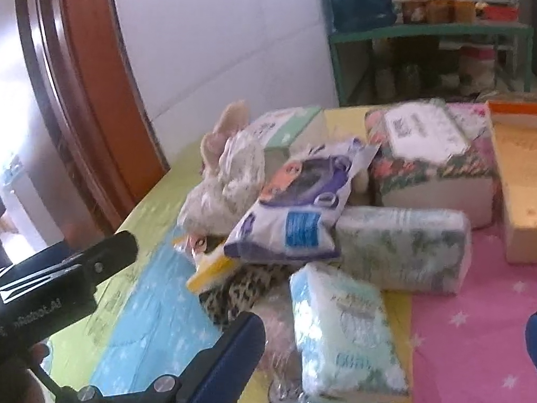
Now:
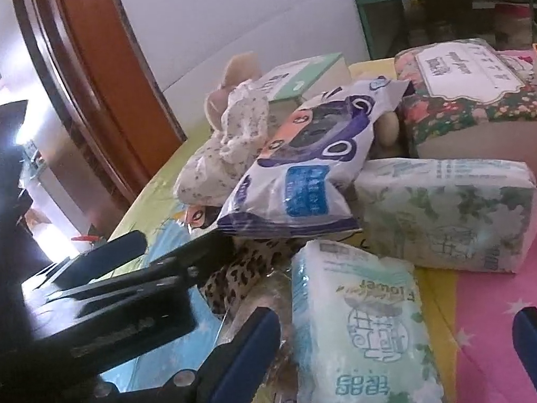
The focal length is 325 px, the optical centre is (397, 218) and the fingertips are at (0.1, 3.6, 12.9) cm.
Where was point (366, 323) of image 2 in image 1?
[352, 322]
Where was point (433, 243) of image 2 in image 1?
[393, 271]
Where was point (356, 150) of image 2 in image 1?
[339, 201]
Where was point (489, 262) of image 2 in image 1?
[435, 285]
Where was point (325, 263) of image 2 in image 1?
[322, 279]
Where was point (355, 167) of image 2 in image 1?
[337, 213]
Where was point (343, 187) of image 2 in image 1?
[328, 227]
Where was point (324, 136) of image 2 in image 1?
[313, 187]
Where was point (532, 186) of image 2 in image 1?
[465, 230]
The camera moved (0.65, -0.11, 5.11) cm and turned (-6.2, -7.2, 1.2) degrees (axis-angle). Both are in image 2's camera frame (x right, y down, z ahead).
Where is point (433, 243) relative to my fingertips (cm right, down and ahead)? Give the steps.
Match in image 1: (393, 271)
Lens distortion: small
Corrected for the turn = (393, 271) rotated by (6.2, 7.2, -1.2) degrees = (435, 235)
Shift in y = 235 - 243 = -8 px, too small to triangulate
Estimated depth ~ 14.6 cm
Right of the camera = (x - centre x) * depth / focal length = (433 - 397) * 14.6 / 325 = 1.6 cm
Down from the camera = (y - centre y) * depth / focal length = (243 - 218) * 14.6 / 325 = 1.1 cm
From the fingertips = (right, down, depth) - fingertips = (1.6, 1.1, 14.6) - (0.1, 3.6, 12.9) = (1.5, -2.5, 1.7) cm
Is that point where the fingertips would close? no
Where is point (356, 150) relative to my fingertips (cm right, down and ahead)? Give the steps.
Match in image 1: (339, 201)
Lens distortion: small
Corrected for the turn = (339, 201) rotated by (6.2, 7.2, -1.2) degrees = (379, 167)
Shift in x = 379 - 356 = 23 px
Pixels from centre = 379 - 397 = -18 px
Depth = (focal length * move right - pixels from centre * move ahead) / shift = (325 * 0.65 - (-18) * 5.11) / 23 = (211.25 - (-91.98)) / 23 = 303.23 / 23 = 13.2 cm
Right of the camera = (x - centre x) * depth / focal length = (356 - 397) * 13.2 / 325 = -1.7 cm
Down from the camera = (y - centre y) * depth / focal length = (150 - 218) * 13.2 / 325 = -2.8 cm
From the fingertips = (right, down, depth) - fingertips = (-1.7, -2.8, 13.2) - (0.1, 3.6, 12.9) = (-1.8, -6.4, 0.3) cm
Is that point where the fingertips would close? no
